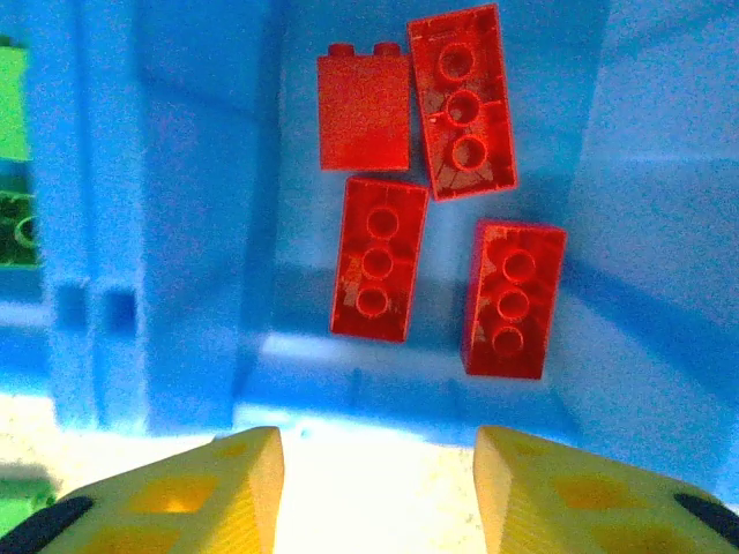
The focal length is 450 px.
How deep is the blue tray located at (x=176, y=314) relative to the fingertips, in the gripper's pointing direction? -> 1.2 inches
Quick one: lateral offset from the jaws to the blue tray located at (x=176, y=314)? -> Left by 2.0 inches
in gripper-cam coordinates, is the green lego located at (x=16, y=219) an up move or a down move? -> Up
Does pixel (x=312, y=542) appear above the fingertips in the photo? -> No
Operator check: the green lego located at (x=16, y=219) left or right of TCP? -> Left
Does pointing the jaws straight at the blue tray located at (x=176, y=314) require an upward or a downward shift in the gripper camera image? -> Up
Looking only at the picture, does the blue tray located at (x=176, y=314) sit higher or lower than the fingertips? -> Higher
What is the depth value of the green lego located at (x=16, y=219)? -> 7.2 inches
